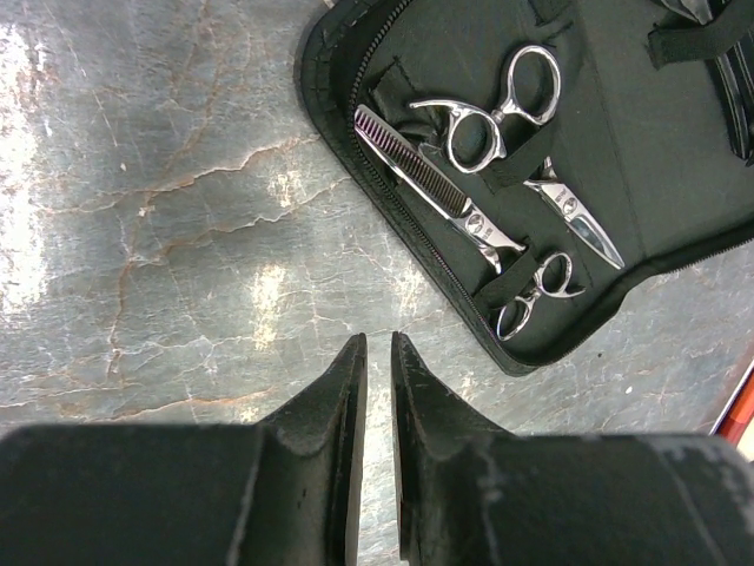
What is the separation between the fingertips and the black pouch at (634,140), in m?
0.177
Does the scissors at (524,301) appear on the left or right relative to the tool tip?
right
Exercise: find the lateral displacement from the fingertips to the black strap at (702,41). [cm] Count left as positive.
-12.3
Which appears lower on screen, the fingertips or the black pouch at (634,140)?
The fingertips
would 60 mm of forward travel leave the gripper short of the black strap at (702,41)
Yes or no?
Yes
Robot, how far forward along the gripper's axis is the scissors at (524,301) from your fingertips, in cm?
5.8
